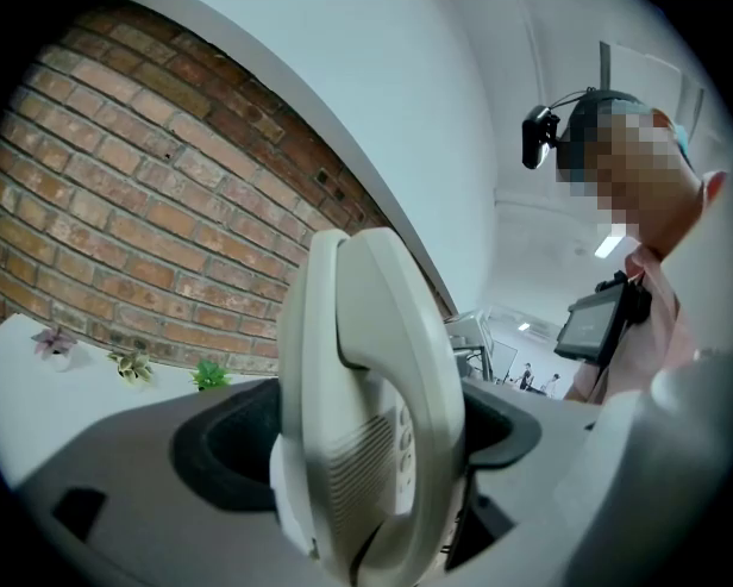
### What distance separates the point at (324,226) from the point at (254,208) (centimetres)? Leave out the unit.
20.4

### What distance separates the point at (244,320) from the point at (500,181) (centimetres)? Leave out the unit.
240.2

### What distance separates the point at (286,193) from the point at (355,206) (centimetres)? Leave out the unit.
23.7

